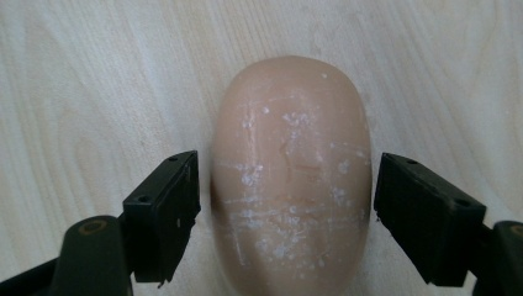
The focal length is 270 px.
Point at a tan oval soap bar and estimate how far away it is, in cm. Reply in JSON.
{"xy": [291, 172], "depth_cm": 7.2}
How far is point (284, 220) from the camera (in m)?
0.07
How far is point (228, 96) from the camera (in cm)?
8.1
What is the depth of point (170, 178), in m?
0.07
